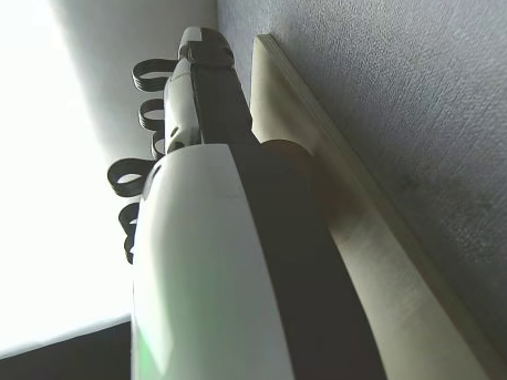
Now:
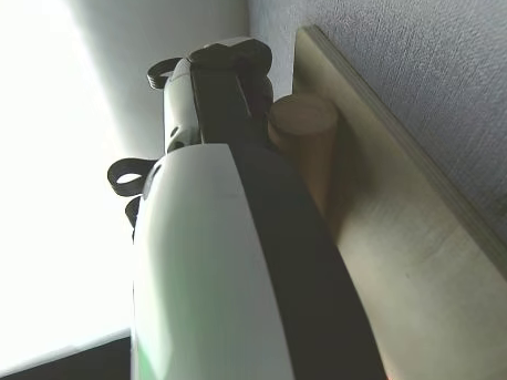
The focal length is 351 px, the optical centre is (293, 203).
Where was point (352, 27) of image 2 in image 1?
[298, 36]
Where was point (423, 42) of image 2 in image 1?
[345, 53]
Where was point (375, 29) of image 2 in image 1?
[313, 40]
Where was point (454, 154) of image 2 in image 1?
[368, 145]
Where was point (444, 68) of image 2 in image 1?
[359, 74]
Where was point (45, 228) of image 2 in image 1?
[15, 216]
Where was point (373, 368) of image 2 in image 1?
on the gripper
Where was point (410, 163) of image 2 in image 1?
[336, 153]
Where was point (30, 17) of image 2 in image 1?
[12, 11]
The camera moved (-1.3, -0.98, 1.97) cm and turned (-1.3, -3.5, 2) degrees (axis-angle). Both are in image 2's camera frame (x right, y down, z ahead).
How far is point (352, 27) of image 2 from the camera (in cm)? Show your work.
Match in image 1: (298, 36)
Lens distortion: small
With the camera's turn undone = (298, 36) rotated by (1.3, 3.5, -2) degrees = (314, 25)
Disparity in x = 314 − 352 = -38 px
Pixels from centre = 314 − 293 = 21 px
Depth = (focal length × move right − pixels from centre × move ahead) ÷ disparity = (351 × (-1.3) − 21 × 1.97) ÷ (-38) = (-456.3 − 41.37) ÷ (-38) = -497.67 ÷ (-38) = 13.1 cm
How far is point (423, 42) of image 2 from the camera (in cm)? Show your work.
Match in image 1: (345, 53)
Lens distortion: small
With the camera's turn undone = (345, 53) rotated by (1.3, 3.5, -2) degrees = (362, 40)
Disparity in x = 362 − 423 = -61 px
Pixels from centre = 362 − 293 = 69 px
Depth = (focal length × move right − pixels from centre × move ahead) ÷ disparity = (351 × (-1.3) − 69 × 1.97) ÷ (-61) = (-456.3 − 135.93) ÷ (-61) = -592.23 ÷ (-61) = 9.7 cm
